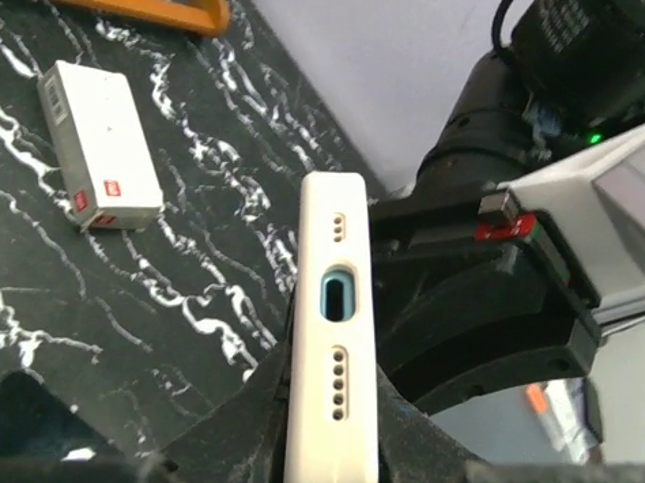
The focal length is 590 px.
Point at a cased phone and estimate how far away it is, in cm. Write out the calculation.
Position in the image: (331, 440)
Edges: (291, 387), (374, 387)
Size in pixels = 374 - 291 = 83 px
Physical size: about 1.1 cm
Distance = focal length * physical size / size in pixels = 590 * 1.1 / 83 = 7.8 cm
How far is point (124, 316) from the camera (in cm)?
41.5
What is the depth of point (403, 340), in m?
0.197
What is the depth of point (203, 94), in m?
0.563
